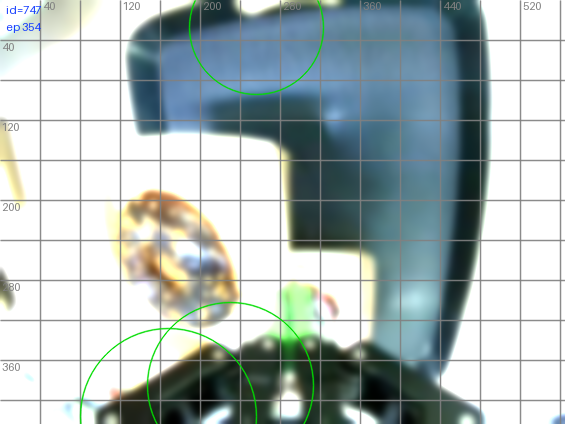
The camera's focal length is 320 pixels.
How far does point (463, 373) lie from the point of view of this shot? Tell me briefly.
I'd say 0.329 m.
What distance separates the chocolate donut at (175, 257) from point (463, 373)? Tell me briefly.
0.373 m or so.
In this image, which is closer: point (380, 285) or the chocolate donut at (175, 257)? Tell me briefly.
The chocolate donut at (175, 257) sits closer.
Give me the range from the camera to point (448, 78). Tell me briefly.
It's about 0.210 m away.
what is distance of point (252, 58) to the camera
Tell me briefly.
That's 0.233 m.
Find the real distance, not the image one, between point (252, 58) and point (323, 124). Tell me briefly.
approx 0.078 m
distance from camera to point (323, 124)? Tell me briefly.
Its depth is about 0.244 m.
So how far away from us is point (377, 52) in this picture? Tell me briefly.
The camera is 0.214 m from point (377, 52).
